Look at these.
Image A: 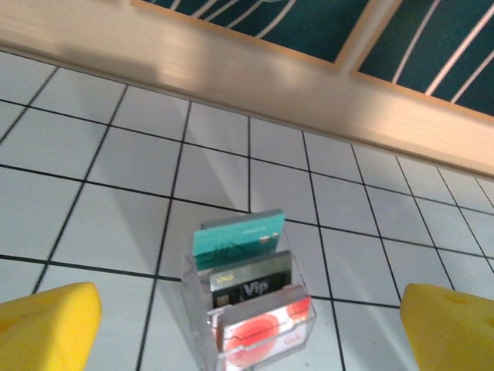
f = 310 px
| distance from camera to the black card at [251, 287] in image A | 282 millimetres |
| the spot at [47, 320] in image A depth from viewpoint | 71 millimetres |
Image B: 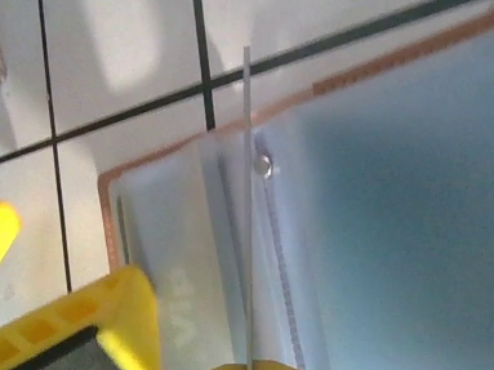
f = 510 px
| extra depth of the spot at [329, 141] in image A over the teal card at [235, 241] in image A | 260 millimetres |
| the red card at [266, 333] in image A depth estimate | 266 millimetres |
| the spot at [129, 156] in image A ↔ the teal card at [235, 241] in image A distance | 194 millimetres |
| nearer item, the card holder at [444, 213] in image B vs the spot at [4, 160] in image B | The card holder at [444, 213] in image B |
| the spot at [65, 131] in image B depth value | 221 millimetres |
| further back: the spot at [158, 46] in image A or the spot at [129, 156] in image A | The spot at [158, 46] in image A |
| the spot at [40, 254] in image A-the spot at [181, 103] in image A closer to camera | The spot at [40, 254] in image A |
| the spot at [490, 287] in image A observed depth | 445 millimetres |
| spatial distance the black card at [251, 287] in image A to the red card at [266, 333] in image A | 40 millimetres |
